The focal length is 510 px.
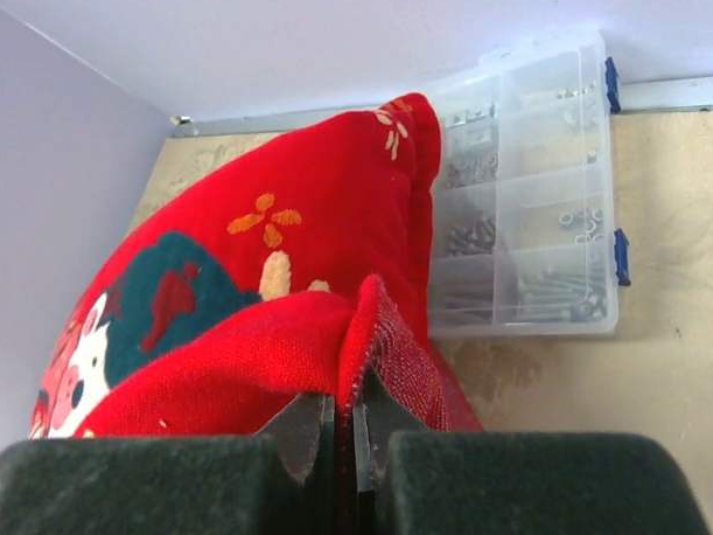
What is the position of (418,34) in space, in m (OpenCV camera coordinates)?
(0.048, -0.181, 0.394)

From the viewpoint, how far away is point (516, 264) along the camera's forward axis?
1.030 feet

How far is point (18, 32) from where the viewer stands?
1.957 feet

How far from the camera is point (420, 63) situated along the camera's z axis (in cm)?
42.6

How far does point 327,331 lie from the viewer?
0.12 m

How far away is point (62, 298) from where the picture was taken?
0.67m

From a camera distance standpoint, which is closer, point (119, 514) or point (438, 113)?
point (119, 514)

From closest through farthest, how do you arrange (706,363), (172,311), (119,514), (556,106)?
(119,514) → (172,311) → (706,363) → (556,106)

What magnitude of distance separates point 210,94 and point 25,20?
237 mm

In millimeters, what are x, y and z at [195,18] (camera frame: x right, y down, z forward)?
(-155, -240, 485)

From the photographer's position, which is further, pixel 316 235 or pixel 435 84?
pixel 435 84

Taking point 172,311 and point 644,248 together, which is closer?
point 172,311

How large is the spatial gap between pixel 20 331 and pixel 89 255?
0.13 metres

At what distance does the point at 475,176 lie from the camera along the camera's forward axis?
1.161 feet

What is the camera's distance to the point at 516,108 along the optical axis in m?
0.35

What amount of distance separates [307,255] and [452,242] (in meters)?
0.16

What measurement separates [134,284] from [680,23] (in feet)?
1.12

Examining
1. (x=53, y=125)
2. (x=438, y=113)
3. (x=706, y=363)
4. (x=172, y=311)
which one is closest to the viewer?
(x=172, y=311)

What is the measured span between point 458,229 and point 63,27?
548mm

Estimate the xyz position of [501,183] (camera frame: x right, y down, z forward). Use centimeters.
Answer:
(9.6, -5.6, 33.9)

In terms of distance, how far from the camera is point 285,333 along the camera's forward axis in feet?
0.39

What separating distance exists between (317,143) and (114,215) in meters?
0.56

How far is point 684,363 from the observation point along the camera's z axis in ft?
0.89
